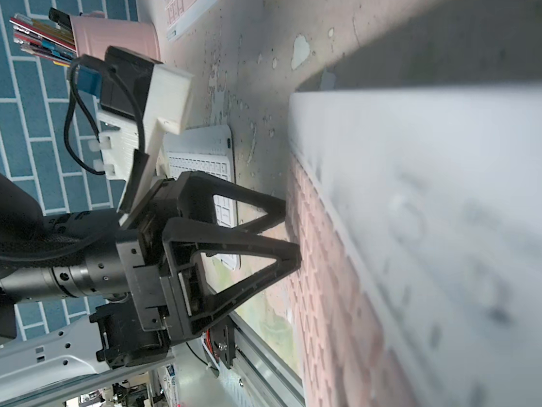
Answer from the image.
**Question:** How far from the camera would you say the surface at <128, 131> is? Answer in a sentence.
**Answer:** The estimated depth of the surface at <128, 131> from the camera is 181 mm.

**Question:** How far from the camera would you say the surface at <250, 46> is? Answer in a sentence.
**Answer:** The estimated depth of the surface at <250, 46> from the camera is 286 mm.

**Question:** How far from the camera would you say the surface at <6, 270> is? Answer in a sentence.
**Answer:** The estimated depth of the surface at <6, 270> from the camera is 185 mm.

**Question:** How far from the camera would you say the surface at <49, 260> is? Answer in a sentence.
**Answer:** The estimated depth of the surface at <49, 260> from the camera is 190 mm.

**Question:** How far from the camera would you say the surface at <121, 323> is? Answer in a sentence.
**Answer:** The estimated depth of the surface at <121, 323> from the camera is 392 mm.

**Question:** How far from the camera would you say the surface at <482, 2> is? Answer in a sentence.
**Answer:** The estimated depth of the surface at <482, 2> from the camera is 139 mm.

